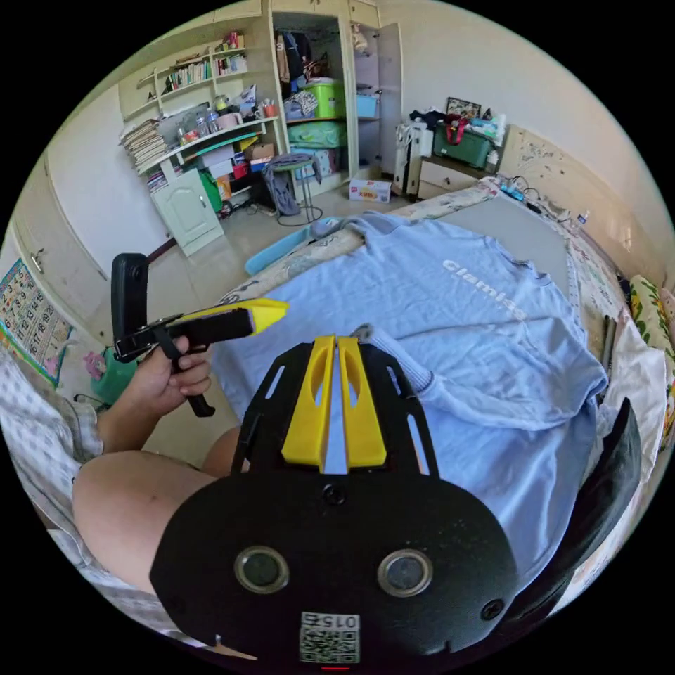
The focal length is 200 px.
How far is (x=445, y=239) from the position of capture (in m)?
0.56

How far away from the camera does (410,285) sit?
0.45 m

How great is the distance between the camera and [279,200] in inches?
71.68

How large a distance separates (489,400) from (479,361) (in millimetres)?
78

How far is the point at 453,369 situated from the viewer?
0.33m

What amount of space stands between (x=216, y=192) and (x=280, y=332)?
2.64 m

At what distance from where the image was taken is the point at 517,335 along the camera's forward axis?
0.35 metres

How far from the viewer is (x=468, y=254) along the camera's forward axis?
519 millimetres

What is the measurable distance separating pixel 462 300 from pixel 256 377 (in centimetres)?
47.8

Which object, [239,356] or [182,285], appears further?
[182,285]

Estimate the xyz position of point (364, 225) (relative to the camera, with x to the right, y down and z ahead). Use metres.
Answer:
(0.086, -0.410, 0.617)

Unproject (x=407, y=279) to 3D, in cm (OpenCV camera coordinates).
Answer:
(16.6, -15.7, 45.7)

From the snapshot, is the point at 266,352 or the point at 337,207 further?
the point at 337,207

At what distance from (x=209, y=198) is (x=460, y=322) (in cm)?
278.6

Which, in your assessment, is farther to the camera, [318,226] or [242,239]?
[242,239]

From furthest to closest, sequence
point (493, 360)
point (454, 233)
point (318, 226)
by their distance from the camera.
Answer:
point (318, 226), point (454, 233), point (493, 360)

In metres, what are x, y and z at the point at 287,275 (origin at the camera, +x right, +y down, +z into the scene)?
(-0.140, -0.184, 0.506)

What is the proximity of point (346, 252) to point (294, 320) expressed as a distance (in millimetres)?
289

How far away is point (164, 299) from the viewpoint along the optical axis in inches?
60.87

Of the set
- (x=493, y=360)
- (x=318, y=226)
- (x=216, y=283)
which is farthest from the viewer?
(x=216, y=283)

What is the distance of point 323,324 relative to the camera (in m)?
0.38

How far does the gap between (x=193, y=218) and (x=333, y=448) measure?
2643 mm

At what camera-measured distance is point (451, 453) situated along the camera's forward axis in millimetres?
260
